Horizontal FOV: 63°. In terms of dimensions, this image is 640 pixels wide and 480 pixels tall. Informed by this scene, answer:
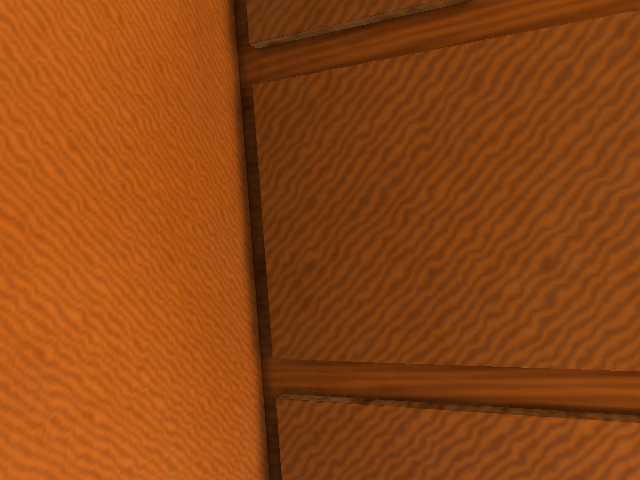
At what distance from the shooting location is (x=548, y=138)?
729 millimetres

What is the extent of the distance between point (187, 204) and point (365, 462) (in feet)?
1.665

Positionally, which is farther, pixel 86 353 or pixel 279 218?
pixel 279 218

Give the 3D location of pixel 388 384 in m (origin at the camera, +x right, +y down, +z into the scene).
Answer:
(0.114, 0.241, 0.867)

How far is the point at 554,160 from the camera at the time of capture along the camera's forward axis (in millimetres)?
728

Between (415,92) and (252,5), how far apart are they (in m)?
0.331

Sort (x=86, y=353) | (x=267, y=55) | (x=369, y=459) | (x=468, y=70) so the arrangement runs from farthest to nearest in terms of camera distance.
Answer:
(x=267, y=55), (x=369, y=459), (x=468, y=70), (x=86, y=353)

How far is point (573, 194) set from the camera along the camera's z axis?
28.39 inches

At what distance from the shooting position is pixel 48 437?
0.539 meters

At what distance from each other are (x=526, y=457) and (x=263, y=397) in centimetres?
45.2

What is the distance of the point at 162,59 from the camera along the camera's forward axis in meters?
0.745

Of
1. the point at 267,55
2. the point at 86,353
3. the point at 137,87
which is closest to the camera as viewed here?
the point at 86,353

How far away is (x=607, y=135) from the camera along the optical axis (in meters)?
0.702

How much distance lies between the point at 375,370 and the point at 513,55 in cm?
53.3

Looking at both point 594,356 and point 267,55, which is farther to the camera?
point 267,55

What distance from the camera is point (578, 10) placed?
2.407 ft

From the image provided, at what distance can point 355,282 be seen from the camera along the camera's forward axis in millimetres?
848

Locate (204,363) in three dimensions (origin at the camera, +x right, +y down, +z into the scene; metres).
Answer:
(-0.177, 0.189, 0.796)

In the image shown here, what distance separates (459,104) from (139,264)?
509 millimetres

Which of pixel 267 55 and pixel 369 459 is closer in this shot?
pixel 369 459

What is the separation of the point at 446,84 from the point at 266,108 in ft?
0.997

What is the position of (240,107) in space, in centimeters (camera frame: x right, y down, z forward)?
(-14.4, -24.0, 94.0)

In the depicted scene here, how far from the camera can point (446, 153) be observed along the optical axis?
2.570ft
